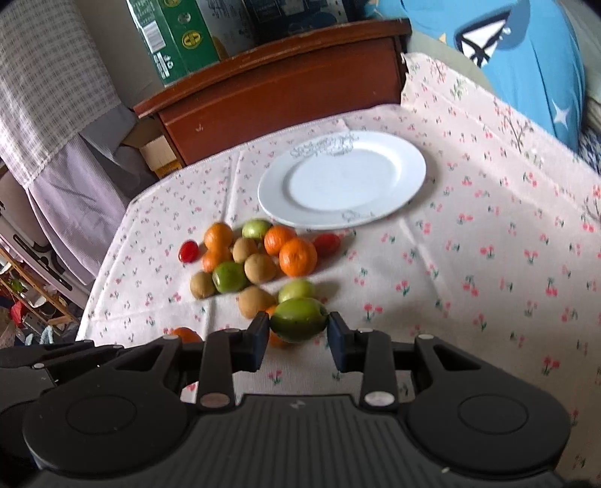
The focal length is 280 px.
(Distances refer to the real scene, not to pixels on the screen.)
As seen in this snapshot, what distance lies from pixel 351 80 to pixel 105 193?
0.598 meters

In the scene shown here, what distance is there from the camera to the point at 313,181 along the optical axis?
34.0cm

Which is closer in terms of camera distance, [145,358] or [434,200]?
[145,358]

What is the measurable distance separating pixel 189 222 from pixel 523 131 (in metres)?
0.428

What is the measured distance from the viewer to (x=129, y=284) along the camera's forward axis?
0.324 meters

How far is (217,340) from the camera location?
8.8 cm

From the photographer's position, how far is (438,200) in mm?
263

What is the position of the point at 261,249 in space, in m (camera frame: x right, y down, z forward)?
(-0.035, -0.003, 0.281)

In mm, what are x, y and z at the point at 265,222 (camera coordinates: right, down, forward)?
(-32, -31, 286)

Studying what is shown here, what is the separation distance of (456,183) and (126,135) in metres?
0.742

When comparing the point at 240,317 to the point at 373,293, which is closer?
the point at 373,293

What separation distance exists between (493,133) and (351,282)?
23.8cm

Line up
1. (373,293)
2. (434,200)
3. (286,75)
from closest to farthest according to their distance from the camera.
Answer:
1. (373,293)
2. (434,200)
3. (286,75)

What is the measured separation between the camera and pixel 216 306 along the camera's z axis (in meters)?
0.256

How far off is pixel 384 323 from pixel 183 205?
356 millimetres

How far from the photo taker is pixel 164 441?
4.0 centimetres

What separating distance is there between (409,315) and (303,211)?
160mm

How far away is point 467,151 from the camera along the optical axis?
29.7cm

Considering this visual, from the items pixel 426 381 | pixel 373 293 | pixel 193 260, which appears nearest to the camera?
pixel 426 381

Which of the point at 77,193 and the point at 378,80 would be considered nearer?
the point at 378,80

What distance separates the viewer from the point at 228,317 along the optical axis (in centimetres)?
24.4

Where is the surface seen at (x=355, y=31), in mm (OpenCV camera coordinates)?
(93, -347, 330)

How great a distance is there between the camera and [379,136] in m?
0.356
